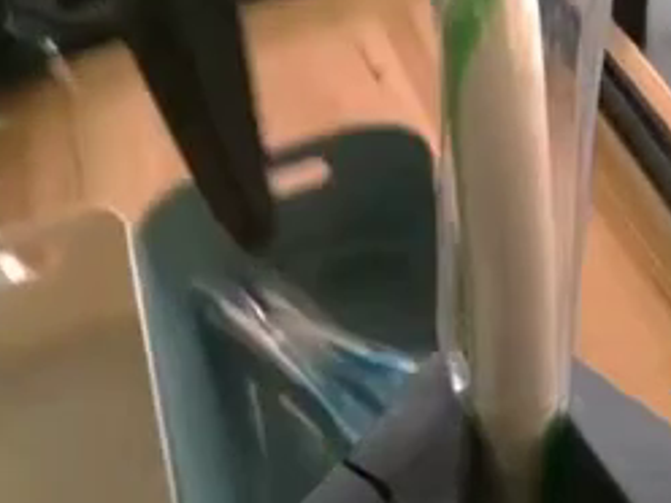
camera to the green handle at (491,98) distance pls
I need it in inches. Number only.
3.2

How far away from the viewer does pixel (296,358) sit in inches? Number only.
16.3

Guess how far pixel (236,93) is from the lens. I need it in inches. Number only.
5.1

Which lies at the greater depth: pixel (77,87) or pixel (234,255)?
pixel (77,87)

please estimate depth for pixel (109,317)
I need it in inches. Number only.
18.5

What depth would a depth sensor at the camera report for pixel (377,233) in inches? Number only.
18.1

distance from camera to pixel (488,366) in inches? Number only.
3.3

